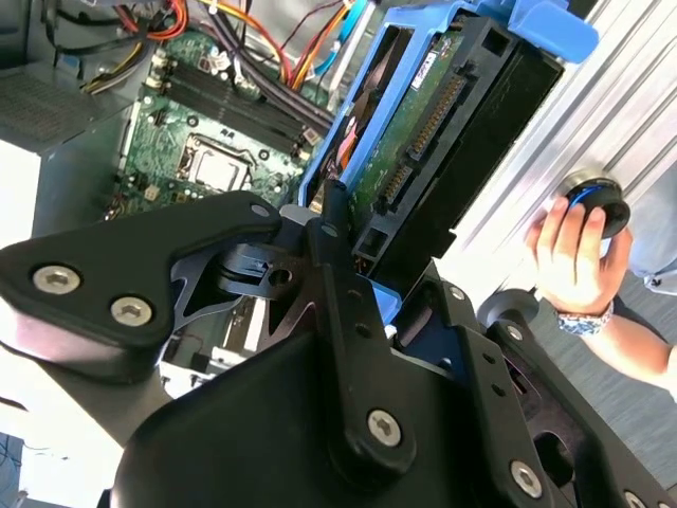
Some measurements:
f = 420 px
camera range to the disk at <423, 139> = 11.5 cm
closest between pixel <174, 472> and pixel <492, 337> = Pixel <174, 472>
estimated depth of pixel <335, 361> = 7.3 cm
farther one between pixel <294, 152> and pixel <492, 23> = Pixel <294, 152>
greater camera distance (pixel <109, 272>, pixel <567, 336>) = Pixel <567, 336>
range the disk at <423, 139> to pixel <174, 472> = 9.7 cm
